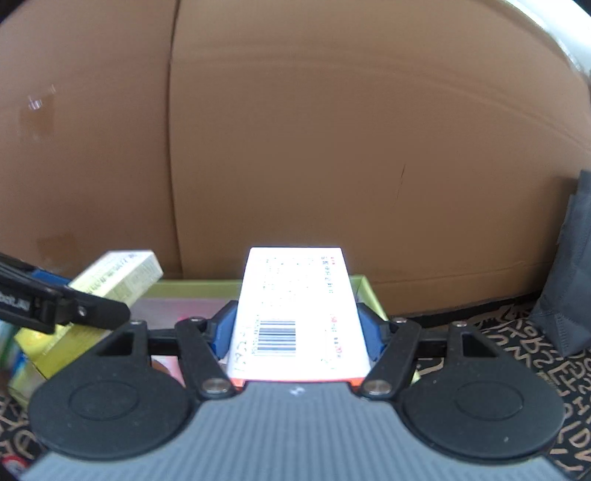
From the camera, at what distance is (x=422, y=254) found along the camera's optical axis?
284mm

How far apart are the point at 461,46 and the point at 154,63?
313 millimetres

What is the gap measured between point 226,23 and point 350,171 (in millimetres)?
180

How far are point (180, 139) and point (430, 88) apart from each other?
24.3 cm

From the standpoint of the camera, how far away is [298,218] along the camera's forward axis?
253mm

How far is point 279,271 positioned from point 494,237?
307 millimetres

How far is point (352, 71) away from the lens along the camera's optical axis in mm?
209

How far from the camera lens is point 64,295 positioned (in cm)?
10.0

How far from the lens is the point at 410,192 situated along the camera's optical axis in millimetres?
256

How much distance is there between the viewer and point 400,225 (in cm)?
26.8

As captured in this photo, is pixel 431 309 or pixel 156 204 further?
pixel 431 309

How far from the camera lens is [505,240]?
0.967 ft

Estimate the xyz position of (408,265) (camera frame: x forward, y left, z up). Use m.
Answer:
(0.287, -0.125, -0.029)

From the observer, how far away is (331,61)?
0.205m

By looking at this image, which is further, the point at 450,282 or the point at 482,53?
the point at 450,282

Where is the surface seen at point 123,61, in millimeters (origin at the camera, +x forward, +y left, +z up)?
(181, 163, 168)

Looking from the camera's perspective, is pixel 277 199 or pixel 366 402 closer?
pixel 366 402
